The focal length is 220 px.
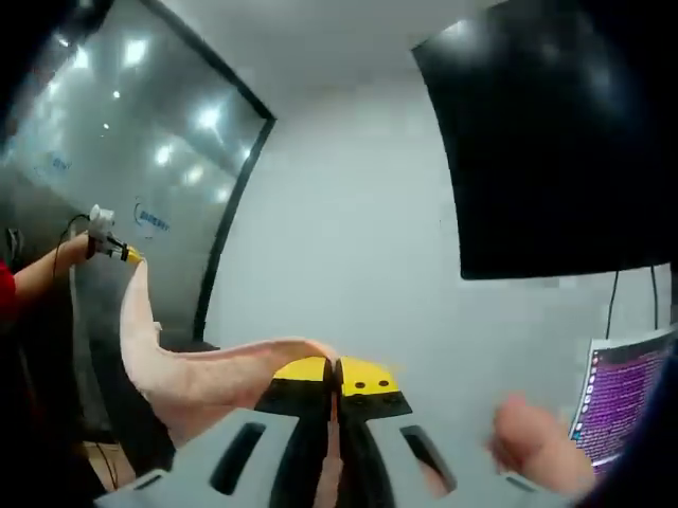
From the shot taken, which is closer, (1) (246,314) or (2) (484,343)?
(2) (484,343)

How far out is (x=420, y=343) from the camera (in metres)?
0.641

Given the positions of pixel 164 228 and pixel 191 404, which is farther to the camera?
pixel 164 228

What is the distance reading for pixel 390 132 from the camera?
3.167ft

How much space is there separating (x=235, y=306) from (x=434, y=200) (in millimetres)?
1030

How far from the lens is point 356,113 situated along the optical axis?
3.652ft

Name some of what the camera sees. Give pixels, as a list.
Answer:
- lit monitor [625, 397]
- dark wall screen [551, 138]
- towel [185, 370]

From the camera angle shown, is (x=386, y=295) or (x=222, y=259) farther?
(x=222, y=259)

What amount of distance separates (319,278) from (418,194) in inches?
20.22

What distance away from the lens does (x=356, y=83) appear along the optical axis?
124.2 centimetres

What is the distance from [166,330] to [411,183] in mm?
1430

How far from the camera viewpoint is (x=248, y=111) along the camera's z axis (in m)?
1.257

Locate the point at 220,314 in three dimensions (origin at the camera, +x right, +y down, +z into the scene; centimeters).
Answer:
(-63.1, 33.4, 105.8)

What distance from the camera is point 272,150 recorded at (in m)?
1.314

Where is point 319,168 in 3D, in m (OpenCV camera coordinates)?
(-0.094, -0.427, 1.075)

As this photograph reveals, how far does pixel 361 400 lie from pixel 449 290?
2.228 feet

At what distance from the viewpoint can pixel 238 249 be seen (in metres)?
1.139

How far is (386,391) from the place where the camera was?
79 mm
